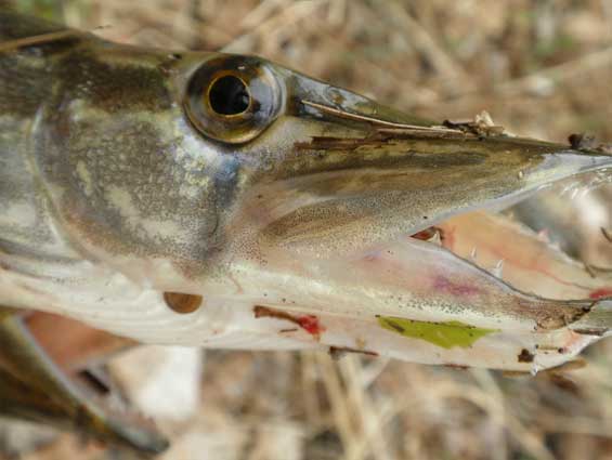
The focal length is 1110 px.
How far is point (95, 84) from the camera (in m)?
0.20
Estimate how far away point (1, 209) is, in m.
0.20
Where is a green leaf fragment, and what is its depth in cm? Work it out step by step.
Position in the image: (437, 331)
Opposite edges: (378, 322), (497, 331)
Apparent span = sqrt((497 - 378)^2 + (331 - 322)^2) = 119 px
Physical span: about 2.1 cm
Distance from the camera = focal length * physical span / apparent span = 1110 * 2.1 / 119 = 19.6 cm
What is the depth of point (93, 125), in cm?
20.0
